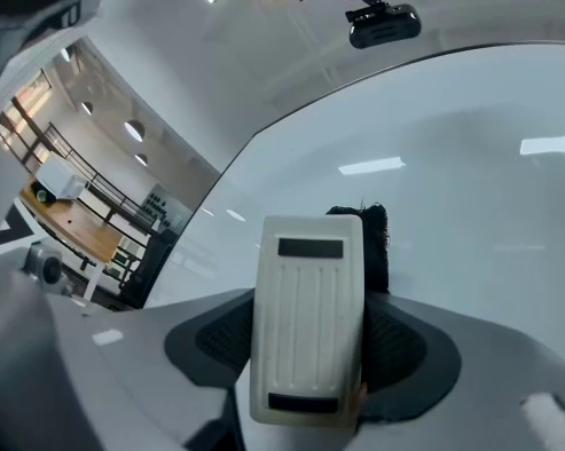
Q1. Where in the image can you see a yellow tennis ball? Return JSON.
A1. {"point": null}

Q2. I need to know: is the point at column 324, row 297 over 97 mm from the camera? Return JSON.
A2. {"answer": false}

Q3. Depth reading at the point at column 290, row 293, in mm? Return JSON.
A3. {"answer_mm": 76}

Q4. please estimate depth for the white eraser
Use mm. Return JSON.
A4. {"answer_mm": 73}

